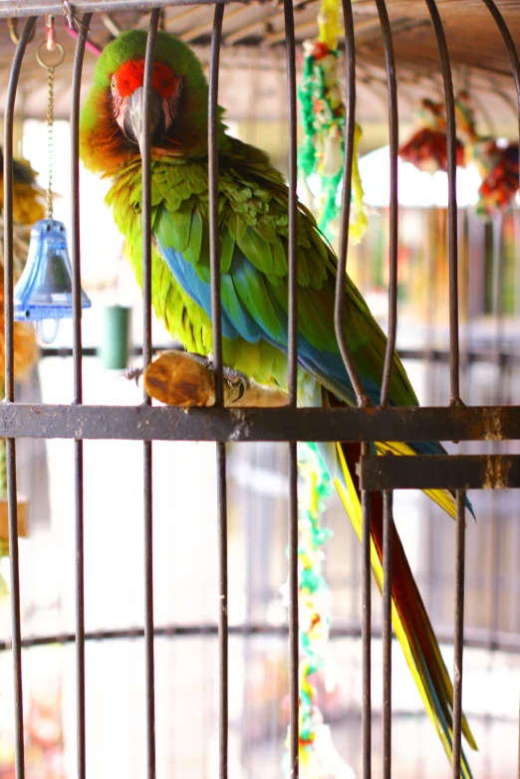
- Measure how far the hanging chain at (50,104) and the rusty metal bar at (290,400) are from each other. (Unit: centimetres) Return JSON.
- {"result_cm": 32.6}
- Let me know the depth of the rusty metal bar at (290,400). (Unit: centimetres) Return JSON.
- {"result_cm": 82.4}
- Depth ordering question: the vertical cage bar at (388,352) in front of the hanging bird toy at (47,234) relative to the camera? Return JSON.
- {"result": true}
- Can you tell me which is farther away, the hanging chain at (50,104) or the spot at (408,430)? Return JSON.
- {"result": "hanging chain at (50,104)"}
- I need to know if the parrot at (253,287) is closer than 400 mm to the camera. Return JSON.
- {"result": false}
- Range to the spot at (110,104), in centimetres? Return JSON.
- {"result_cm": 98.3}
